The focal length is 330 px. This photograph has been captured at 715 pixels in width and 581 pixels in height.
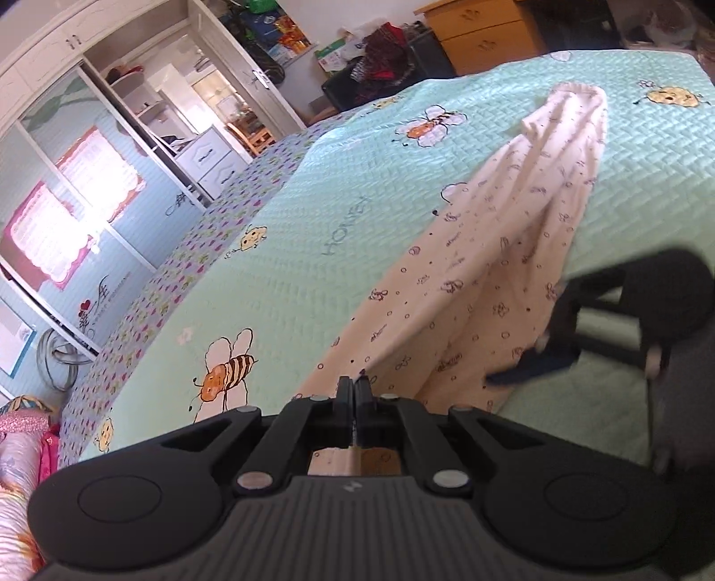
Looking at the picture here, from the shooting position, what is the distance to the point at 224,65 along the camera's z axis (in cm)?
217.0

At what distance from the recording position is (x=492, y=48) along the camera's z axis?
3.115 ft

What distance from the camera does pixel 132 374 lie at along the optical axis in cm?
63.9

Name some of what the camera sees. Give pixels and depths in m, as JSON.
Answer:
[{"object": "cream printed garment", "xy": [500, 250], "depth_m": 0.243}, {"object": "mint bee-print bedspread", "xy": [313, 250], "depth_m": 0.482}, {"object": "wardrobe", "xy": [147, 98], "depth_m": 1.890}]

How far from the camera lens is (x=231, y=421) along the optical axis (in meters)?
0.086

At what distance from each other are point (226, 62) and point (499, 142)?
2.765 metres

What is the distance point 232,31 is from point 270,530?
121.61 inches

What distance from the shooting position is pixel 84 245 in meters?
1.556

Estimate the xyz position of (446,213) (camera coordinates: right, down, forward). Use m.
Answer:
(0.102, -0.097, 0.341)

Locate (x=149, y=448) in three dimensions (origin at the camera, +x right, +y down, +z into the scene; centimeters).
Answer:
(-4.9, 3.5, 6.3)

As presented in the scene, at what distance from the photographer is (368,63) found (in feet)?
4.676

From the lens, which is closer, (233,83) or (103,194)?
(103,194)

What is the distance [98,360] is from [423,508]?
4.601 ft

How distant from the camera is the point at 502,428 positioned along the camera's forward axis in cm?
7.9

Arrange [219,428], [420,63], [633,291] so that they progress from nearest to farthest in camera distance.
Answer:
[219,428] → [633,291] → [420,63]

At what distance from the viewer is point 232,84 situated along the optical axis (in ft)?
7.835

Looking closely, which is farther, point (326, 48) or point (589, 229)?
point (326, 48)

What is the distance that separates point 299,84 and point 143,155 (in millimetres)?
1376
